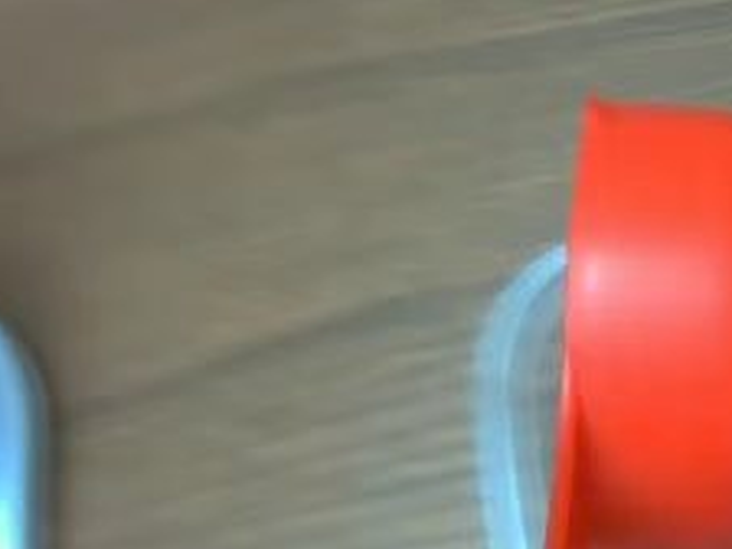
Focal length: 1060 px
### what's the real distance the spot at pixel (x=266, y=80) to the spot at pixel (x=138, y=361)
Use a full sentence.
Taking depth into account, the spot at pixel (x=266, y=80) and the spot at pixel (x=138, y=361) are 0.117m apart.

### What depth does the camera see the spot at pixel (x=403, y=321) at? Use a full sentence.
The distance between the lens and the spot at pixel (x=403, y=321) is 0.370m.

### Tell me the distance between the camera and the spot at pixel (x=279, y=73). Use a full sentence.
The camera is separated from the spot at pixel (x=279, y=73) by 0.430m.

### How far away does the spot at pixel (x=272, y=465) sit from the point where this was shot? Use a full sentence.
From the viewpoint of this photo, the spot at pixel (x=272, y=465) is 0.371m away.

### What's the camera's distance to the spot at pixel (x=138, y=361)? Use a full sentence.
The camera is separated from the spot at pixel (x=138, y=361) by 0.408m.

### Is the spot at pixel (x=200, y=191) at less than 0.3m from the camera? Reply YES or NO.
NO

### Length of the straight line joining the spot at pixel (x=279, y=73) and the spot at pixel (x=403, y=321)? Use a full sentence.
The estimated distance from the spot at pixel (x=403, y=321) to the spot at pixel (x=279, y=73) is 0.120m.

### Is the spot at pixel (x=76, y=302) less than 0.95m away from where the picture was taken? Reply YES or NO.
YES

